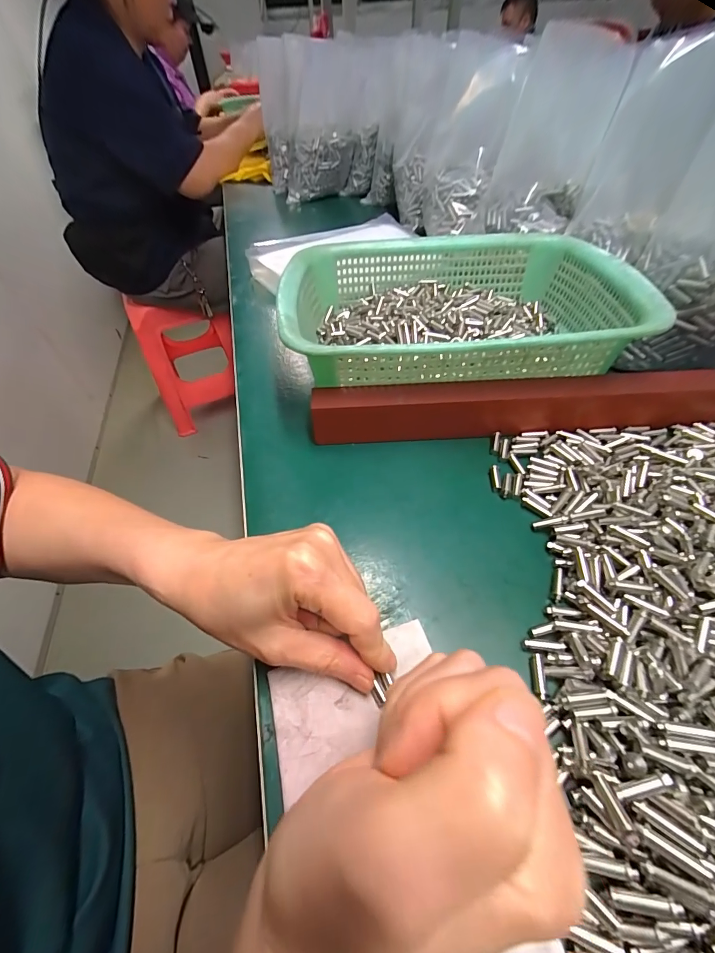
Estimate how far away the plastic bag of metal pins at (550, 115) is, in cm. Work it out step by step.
Opposite edges: (594, 24), (518, 231)
Physical span: about 23.2 cm
Span in pixels = sqrt((594 - 518)^2 + (231 - 24)^2) = 221 px
Focal length: about 380 px
Distance = focal length * physical span / span in pixels = 380 * 23.2 / 221 = 39.9 cm
